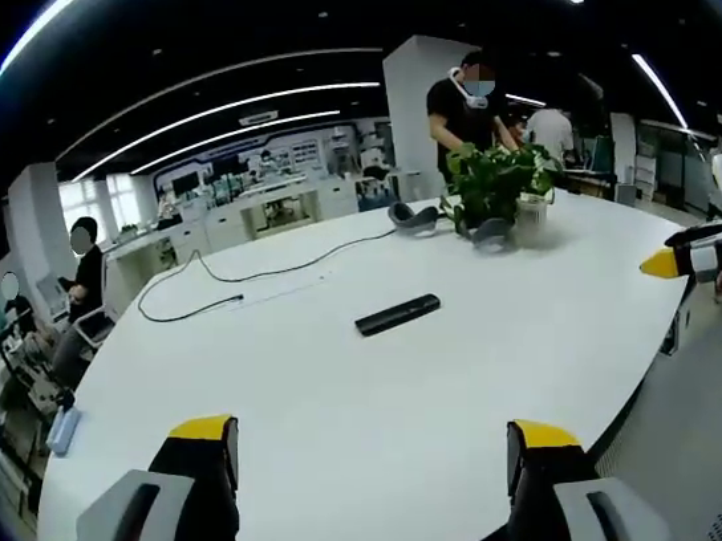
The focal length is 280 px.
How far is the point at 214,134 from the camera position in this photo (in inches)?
153.05

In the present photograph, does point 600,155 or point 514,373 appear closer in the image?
point 514,373

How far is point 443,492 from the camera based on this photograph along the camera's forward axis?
0.605ft

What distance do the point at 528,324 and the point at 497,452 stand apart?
0.762 ft

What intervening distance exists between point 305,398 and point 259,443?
3.39 inches

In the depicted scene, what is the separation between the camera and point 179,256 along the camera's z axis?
2.24 metres

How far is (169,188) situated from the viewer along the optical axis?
355.5 centimetres

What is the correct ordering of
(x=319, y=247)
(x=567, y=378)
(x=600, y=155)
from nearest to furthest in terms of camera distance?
(x=567, y=378), (x=319, y=247), (x=600, y=155)

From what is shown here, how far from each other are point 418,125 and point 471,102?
5.388 feet

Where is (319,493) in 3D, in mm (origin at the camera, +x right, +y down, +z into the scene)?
(-43, 210, 201)

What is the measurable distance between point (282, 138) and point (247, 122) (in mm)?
702

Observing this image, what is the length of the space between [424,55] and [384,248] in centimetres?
284.1

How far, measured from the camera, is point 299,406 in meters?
0.31

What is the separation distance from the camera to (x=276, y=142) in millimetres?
4049

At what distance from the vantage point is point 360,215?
3.831ft

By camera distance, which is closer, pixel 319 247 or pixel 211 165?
pixel 319 247

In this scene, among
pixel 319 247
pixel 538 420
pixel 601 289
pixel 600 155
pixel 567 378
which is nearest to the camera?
pixel 538 420

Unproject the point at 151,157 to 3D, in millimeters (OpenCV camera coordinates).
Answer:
(-3655, -1996, 3582)

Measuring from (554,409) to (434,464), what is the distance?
0.15m

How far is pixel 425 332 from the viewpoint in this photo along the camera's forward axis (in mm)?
411

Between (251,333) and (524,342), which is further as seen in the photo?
(251,333)

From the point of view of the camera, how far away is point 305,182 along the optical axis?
2.79 m

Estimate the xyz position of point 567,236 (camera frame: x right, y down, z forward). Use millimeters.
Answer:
(610, -107, 667)
